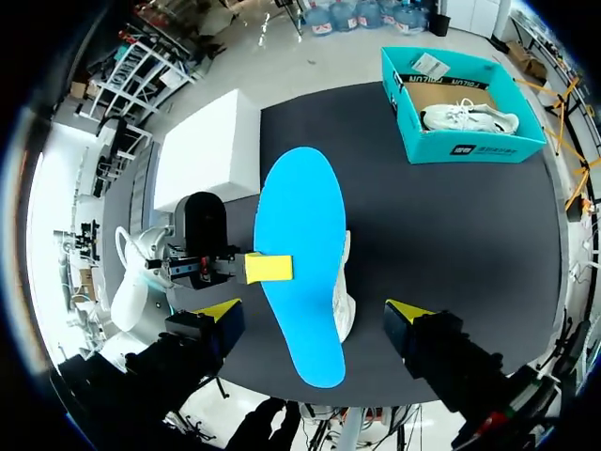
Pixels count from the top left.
Between the insole @ [300, 235] and the shoe @ [345, 305], which is at greater depth?
shoe
Can you tell me which is farther away, the surface at [265, 159] or the surface at [396, 121]?
surface at [265, 159]
Going by depth from the camera, is the surface at [296, 242] the nearer one relative to the surface at [268, 164]? (yes/no)
yes
If I'm looking through this camera, how far away is the surface at [251, 163]? [centimeters]
49.7
